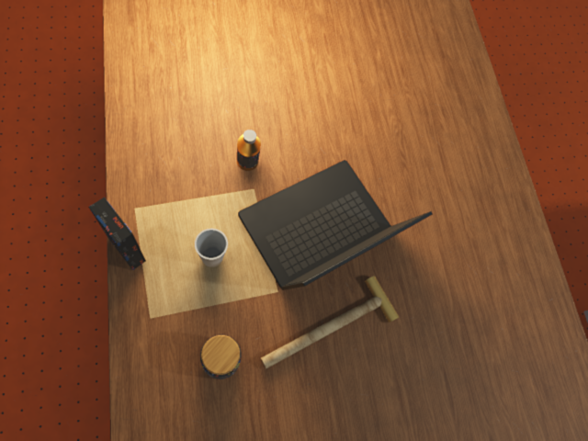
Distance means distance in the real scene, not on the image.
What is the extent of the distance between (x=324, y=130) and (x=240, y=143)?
0.880 feet

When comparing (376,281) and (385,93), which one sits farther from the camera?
(385,93)

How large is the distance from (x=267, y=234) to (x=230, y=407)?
0.394m

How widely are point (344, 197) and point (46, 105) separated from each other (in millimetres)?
1505

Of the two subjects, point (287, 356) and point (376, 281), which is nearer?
point (287, 356)

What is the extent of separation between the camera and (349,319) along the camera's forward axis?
113.8 cm

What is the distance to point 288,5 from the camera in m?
1.487

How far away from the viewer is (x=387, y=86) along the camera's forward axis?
4.669 feet

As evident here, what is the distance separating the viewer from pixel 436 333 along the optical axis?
117.7cm

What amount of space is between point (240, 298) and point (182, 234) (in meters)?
0.205

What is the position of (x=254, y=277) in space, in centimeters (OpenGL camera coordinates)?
(-9.3, -13.4, -116.8)

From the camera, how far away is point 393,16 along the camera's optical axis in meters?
1.523

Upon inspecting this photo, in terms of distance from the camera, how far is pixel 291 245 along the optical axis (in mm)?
1196

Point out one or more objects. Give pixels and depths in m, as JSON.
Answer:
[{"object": "laptop", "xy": [318, 225], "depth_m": 1.225}, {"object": "bottle", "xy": [248, 151], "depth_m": 1.184}, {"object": "hammer", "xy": [336, 323], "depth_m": 1.128}, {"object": "box", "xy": [118, 232], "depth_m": 0.976}]

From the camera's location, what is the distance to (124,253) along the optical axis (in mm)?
1027

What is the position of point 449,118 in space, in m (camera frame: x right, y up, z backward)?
(0.438, 0.288, -1.411)

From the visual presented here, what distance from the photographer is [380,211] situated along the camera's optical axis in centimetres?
126.1
